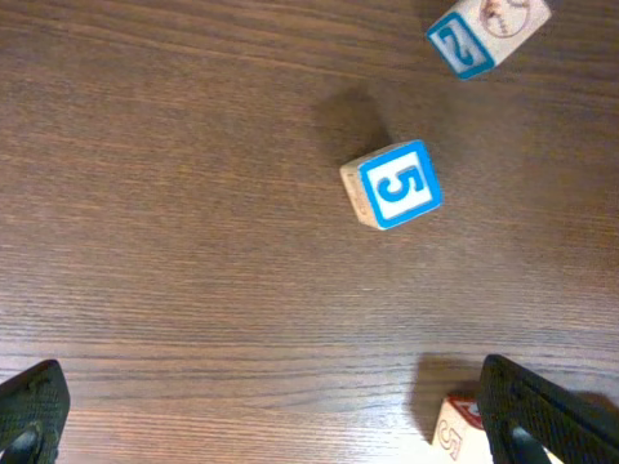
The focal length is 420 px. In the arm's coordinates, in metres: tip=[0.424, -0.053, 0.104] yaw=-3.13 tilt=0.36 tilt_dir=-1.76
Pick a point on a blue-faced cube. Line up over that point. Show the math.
Blue-faced cube: pixel (391, 181)
Where the gripper would land: (256, 277)
Error right in the image ≈ 0.056 m
Error up in the image ≈ 0.047 m
Image right, in the arm's axes = (cos(yaw), sin(yaw)) = (cos(-3.13), sin(-3.13)) = (-1.000, -0.012)
Image up, in the arm's axes = (-sin(yaw), cos(yaw)) = (0.012, -1.000)
Move = error right · image right + error up · image up = 0.056 · (-1.000, -0.012) + 0.047 · (0.012, -1.000) = (-0.055, -0.048) m
New position = tip + move = (0.424, -0.053) + (-0.055, -0.048) = (0.369, -0.101) m
Length of the move = √((-0.055)² + (-0.048)²) = 0.073 m
Lined up already (within 0.02 m)? 0.073 ≥ 0.02, so no
